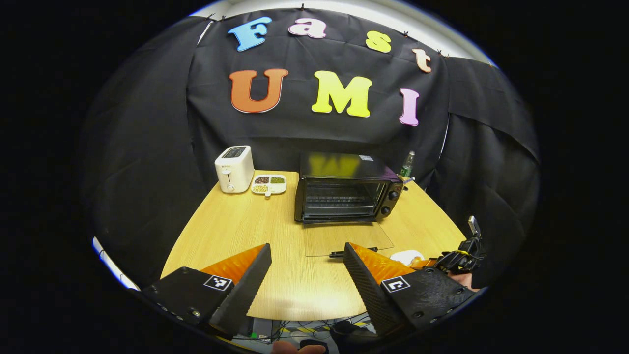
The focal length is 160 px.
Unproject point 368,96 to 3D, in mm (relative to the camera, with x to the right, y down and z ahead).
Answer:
(305, -530, 714)

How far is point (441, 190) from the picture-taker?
2.921 ft

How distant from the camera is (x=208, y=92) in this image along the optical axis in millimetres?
554

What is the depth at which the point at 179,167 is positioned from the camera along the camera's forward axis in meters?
0.572

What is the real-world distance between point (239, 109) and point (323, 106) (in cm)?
43.5

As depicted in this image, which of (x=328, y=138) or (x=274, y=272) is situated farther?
(x=328, y=138)

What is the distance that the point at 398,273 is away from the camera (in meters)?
0.079

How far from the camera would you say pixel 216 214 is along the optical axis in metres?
0.457

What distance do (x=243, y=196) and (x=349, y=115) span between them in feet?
2.260

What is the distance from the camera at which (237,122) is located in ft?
2.258

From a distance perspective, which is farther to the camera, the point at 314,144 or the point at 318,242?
the point at 314,144

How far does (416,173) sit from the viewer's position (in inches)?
38.05

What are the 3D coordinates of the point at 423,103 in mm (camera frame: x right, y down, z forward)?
(727, -577, 723)

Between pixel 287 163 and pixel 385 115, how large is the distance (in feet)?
2.138

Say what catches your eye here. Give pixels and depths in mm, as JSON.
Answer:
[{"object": "green bottle", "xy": [407, 164], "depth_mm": 704}, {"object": "divided snack dish", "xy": [269, 184], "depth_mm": 641}, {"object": "white toaster", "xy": [235, 168], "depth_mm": 519}, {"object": "plate", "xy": [407, 255], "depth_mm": 363}, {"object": "black electric oven", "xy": [346, 190], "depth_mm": 563}]

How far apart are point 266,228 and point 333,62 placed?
93.0 cm

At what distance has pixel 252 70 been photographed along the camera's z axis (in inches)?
22.22

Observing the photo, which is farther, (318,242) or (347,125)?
(347,125)
